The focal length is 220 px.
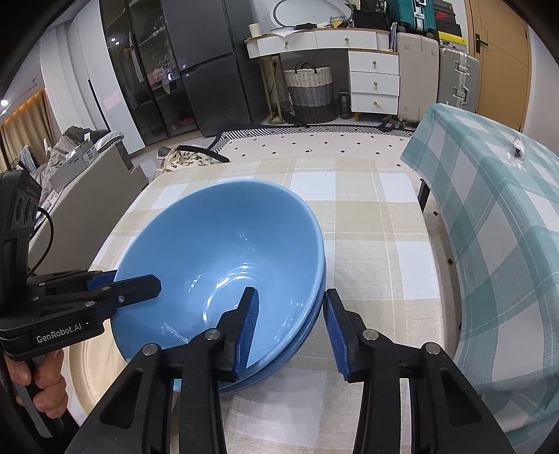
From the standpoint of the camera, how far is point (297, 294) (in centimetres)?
15.1

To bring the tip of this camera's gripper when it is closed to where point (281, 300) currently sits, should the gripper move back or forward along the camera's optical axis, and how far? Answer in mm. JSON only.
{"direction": "forward", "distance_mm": 39}

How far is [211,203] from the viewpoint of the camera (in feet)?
0.614

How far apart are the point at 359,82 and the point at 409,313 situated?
1.468m

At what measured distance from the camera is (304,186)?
327 millimetres

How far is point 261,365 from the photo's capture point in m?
0.083

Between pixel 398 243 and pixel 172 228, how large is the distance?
9.71 inches

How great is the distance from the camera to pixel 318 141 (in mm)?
1173

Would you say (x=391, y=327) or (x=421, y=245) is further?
(x=421, y=245)

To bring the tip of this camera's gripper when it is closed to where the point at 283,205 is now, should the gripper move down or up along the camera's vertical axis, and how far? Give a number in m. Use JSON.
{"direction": "up", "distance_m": 0.064}

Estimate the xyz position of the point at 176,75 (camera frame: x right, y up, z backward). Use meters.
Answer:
(-0.918, 1.345, -1.159)

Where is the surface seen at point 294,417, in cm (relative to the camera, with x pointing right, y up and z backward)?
(0.4, -15.1, -13.7)

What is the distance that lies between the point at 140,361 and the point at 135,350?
79 mm

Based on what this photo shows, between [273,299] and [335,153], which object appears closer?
[273,299]

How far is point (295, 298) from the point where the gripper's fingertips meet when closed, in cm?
2.3

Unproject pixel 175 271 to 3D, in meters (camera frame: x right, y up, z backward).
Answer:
(-0.109, -0.029, -0.181)

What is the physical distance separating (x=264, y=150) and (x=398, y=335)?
1219 millimetres

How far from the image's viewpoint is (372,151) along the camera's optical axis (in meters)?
1.033

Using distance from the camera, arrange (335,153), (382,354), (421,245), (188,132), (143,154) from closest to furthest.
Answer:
(382,354) < (421,245) < (335,153) < (188,132) < (143,154)

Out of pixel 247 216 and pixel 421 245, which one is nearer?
pixel 247 216

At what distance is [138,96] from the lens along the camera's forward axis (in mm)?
1274

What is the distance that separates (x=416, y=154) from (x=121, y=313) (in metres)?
0.638

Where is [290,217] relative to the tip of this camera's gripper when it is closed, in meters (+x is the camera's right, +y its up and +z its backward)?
(-0.001, 0.054, -0.031)

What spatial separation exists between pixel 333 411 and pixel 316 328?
0.271 ft

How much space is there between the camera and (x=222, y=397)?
6.07 inches

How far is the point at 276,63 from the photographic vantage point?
51.23 inches

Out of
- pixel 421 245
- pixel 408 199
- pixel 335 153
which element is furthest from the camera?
pixel 335 153
